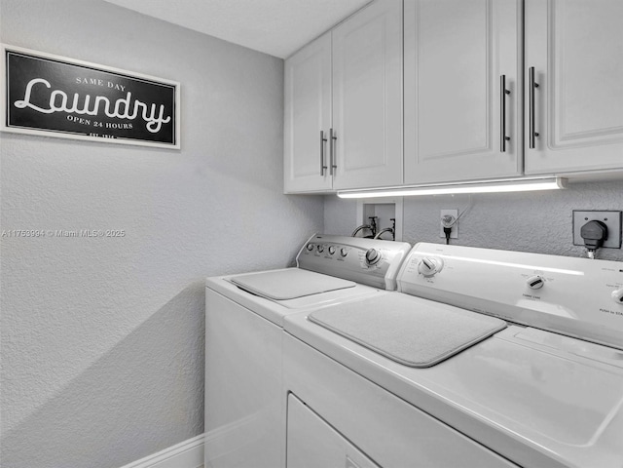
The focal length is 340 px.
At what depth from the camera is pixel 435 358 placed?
0.78 metres

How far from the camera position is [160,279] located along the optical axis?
1647 mm

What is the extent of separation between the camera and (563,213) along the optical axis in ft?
3.80

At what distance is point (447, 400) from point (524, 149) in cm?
72

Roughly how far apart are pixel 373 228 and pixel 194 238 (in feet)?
3.11

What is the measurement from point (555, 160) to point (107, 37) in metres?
1.76

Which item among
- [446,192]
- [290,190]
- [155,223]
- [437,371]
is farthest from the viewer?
[290,190]

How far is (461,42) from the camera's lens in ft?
3.52

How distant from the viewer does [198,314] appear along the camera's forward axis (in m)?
1.77

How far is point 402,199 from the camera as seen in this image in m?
1.67

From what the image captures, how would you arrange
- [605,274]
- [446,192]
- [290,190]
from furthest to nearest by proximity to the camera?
[290,190] → [446,192] → [605,274]

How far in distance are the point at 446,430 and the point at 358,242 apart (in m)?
1.10

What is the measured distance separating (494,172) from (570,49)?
0.34 m

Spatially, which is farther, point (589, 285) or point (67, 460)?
point (67, 460)

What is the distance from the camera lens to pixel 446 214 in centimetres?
149

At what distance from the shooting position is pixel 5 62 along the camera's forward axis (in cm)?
126

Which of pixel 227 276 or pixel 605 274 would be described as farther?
pixel 227 276

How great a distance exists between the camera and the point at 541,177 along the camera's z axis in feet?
3.18

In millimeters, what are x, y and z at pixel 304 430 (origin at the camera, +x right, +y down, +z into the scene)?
(-21, 567, 979)

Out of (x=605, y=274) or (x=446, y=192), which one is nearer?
(x=605, y=274)

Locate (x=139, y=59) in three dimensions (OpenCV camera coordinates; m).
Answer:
(-0.79, -0.80, 1.55)

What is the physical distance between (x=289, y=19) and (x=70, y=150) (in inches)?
43.7

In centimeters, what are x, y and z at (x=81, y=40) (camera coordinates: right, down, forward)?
(-96, -81, 141)
